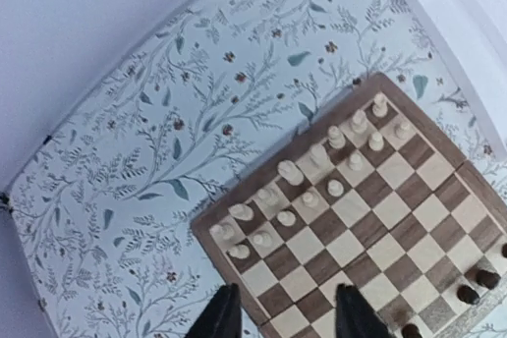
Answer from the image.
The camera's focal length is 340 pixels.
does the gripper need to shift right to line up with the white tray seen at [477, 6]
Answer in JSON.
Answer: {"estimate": true}
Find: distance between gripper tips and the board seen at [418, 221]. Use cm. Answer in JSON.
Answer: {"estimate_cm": 26.2}
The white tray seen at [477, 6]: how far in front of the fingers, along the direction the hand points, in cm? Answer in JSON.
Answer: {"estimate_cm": 35.5}
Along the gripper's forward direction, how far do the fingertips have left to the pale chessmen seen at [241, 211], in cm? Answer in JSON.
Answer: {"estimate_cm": 19.9}
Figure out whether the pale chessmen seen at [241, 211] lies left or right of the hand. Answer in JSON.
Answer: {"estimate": "left"}
